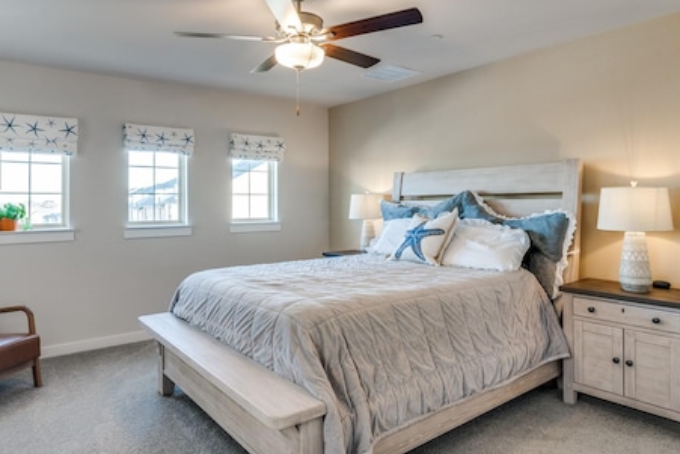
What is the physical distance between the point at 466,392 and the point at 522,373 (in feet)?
1.90

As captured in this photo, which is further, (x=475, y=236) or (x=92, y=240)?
(x=92, y=240)

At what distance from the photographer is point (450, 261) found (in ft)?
11.5

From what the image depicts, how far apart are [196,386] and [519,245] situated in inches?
93.0

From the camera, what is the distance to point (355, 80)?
14.9 ft

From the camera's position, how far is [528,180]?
373 centimetres

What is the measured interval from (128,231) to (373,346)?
10.3ft

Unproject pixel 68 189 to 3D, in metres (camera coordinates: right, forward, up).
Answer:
(-2.52, 4.02, 0.35)

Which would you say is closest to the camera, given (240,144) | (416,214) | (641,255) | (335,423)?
(335,423)

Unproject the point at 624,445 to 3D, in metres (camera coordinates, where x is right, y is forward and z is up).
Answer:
(1.58, 2.69, -1.21)

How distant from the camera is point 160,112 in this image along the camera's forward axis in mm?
4448

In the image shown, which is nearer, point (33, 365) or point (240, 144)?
point (33, 365)

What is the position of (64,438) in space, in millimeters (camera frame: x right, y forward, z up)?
(-1616, 2628, -1227)

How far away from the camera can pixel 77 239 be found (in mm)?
4064

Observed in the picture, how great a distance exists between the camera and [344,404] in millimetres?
2014

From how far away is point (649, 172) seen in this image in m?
3.23

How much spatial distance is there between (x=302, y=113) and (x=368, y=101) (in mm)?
883

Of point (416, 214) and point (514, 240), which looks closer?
point (514, 240)

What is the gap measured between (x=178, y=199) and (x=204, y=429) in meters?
2.63

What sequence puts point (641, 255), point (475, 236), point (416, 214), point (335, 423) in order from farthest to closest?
point (416, 214), point (475, 236), point (641, 255), point (335, 423)

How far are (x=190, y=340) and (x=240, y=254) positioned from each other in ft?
8.03

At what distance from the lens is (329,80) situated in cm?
452

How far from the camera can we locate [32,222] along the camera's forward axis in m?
3.91
